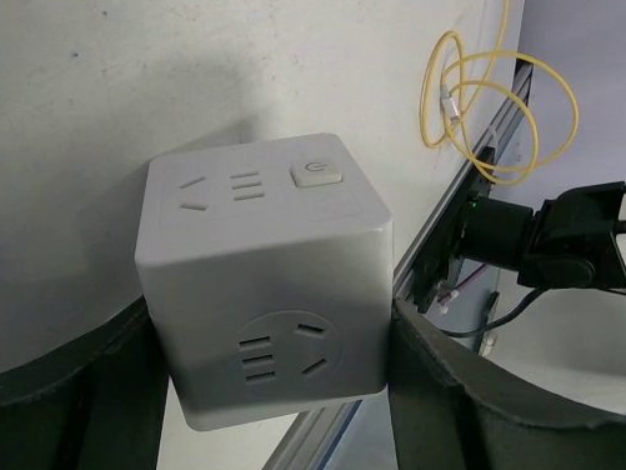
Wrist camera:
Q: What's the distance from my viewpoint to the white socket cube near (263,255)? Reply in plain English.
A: The white socket cube near (263,255) has a depth from the camera of 4.2 inches.
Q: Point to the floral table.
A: I can't see the floral table here.
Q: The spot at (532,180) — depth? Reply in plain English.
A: Along the camera's viewing axis, the spot at (532,180) is 29.1 inches out.
